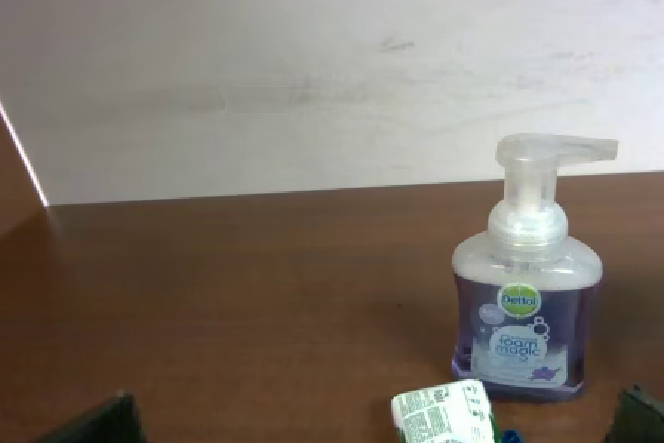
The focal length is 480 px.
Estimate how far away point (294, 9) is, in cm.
53.6
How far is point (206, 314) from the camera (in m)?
0.421
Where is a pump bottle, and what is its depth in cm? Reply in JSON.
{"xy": [529, 273], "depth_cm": 25.5}
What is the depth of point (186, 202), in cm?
65.2
